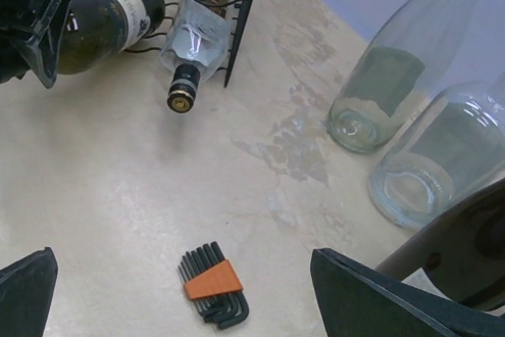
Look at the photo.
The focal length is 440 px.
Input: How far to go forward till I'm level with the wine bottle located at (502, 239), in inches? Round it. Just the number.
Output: 3
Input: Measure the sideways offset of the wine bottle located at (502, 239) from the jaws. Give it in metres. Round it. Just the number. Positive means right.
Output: 0.21
